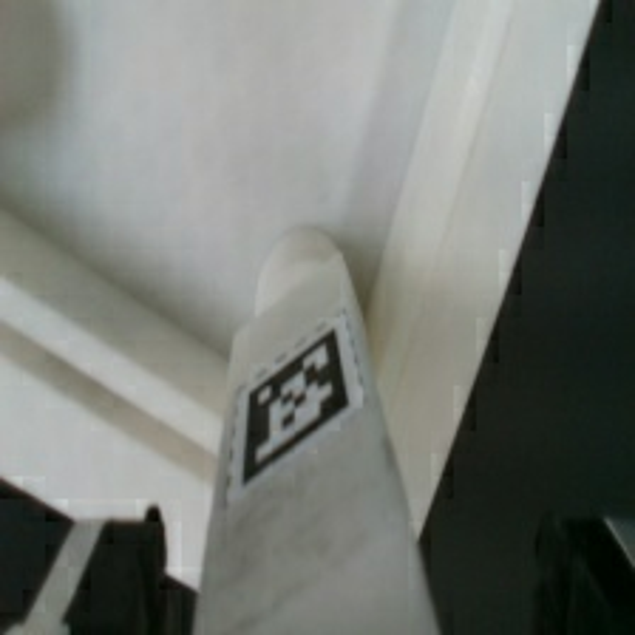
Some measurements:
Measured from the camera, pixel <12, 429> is 11.7 cm away.
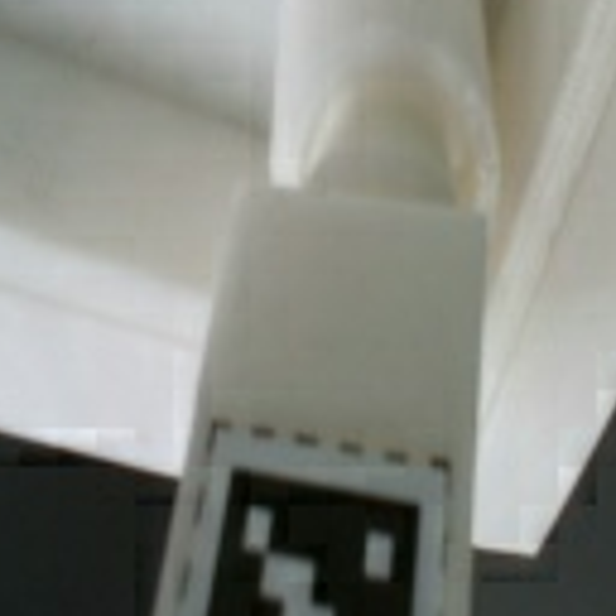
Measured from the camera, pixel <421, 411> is 7.8 cm away.
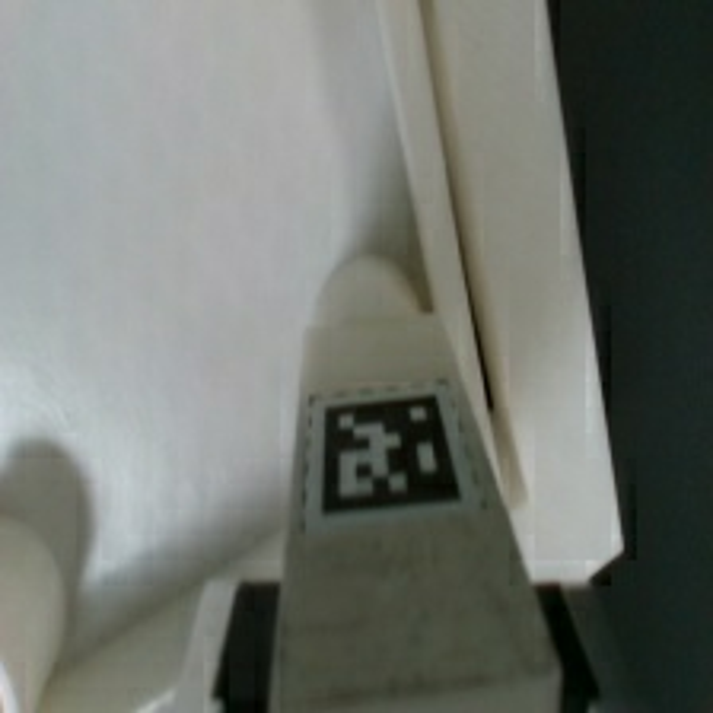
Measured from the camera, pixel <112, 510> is 13.9 cm away.
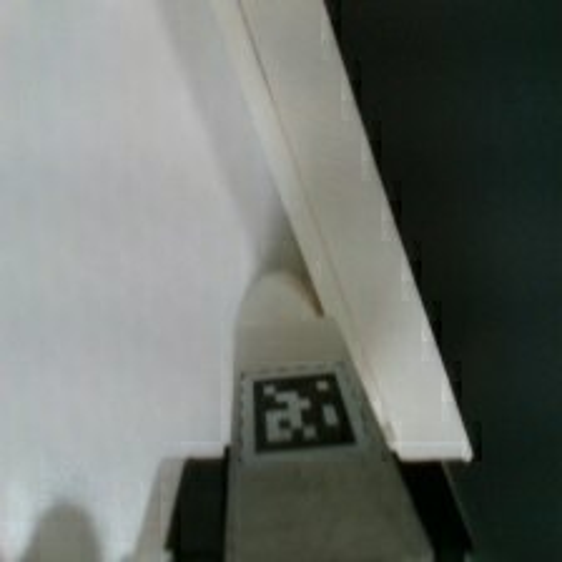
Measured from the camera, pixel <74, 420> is 14.4 cm away.
